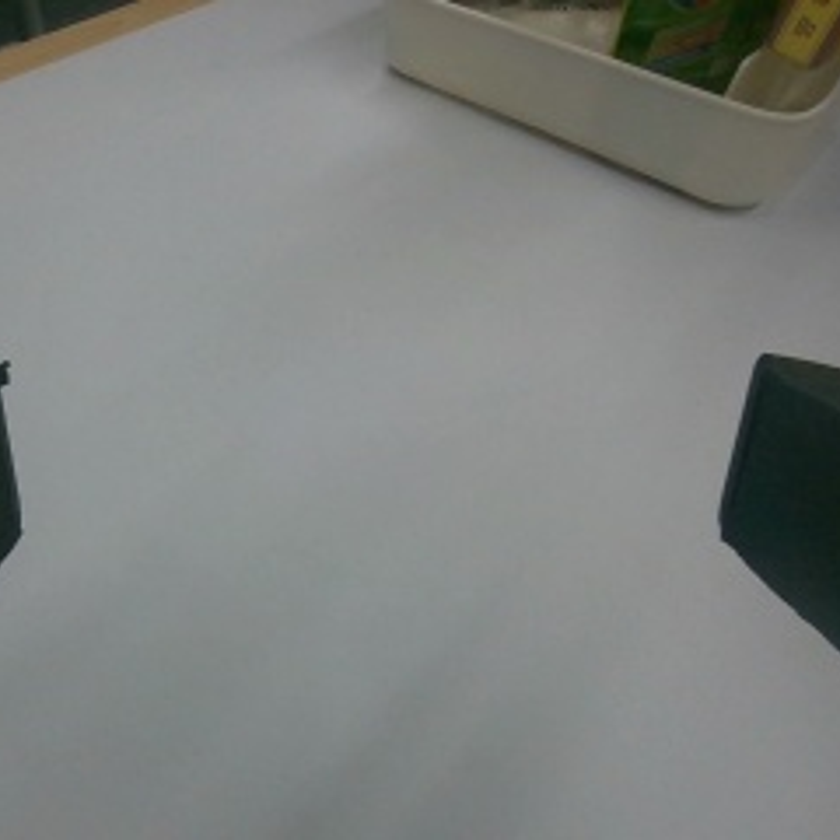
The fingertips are 11.5 cm off the work surface.
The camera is 19.4 cm above the work surface.
